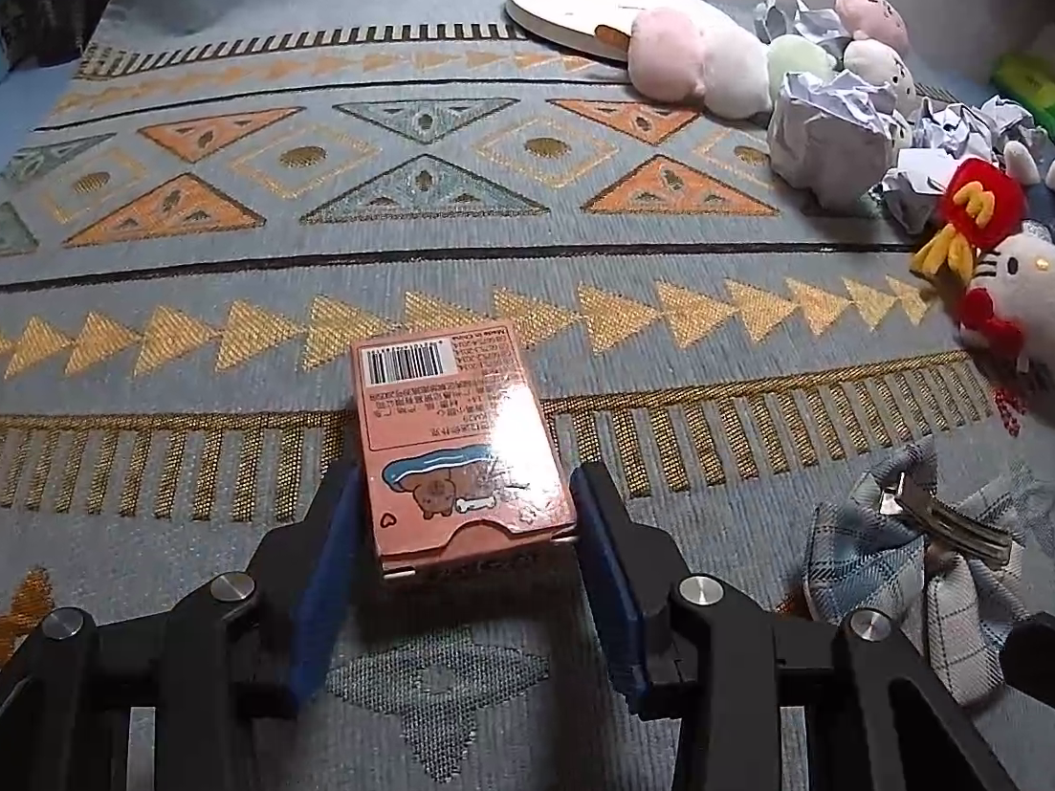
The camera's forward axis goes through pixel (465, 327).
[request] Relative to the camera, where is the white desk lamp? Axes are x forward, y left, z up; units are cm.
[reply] (31.2, -6.0, 18.9)
